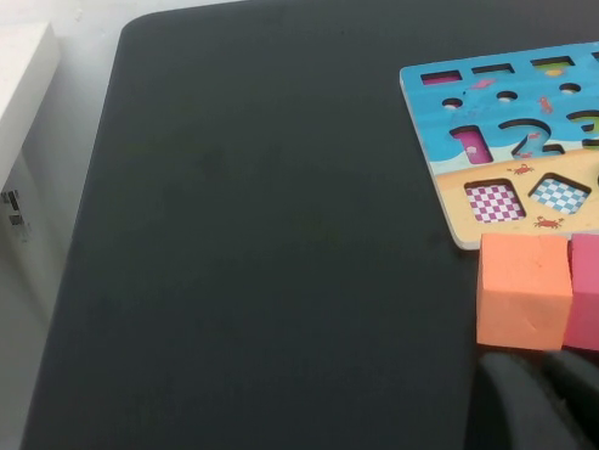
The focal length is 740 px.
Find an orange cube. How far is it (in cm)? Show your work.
Pixel: (525, 285)
Edge pixels: (522, 348), (526, 234)
Span in the image = sqrt((526 - 522)^2 + (348 - 234)^2) = 114 px
Real span: about 4.9 cm
Depth = focal length * real span / span in the image = 740 * 4.9 / 114 = 31.8 cm
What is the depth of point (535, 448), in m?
0.084
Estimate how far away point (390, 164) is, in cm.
43.1
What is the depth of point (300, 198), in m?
0.417
